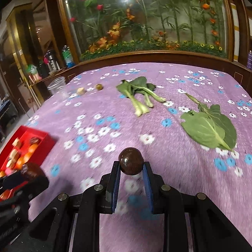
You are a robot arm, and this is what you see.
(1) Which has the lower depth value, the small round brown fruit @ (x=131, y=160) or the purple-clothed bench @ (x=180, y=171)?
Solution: The small round brown fruit.
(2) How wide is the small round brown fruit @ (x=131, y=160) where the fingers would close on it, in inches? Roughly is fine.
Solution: 1 in.
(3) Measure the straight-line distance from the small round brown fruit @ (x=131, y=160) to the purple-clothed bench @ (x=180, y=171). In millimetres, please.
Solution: 92 mm.
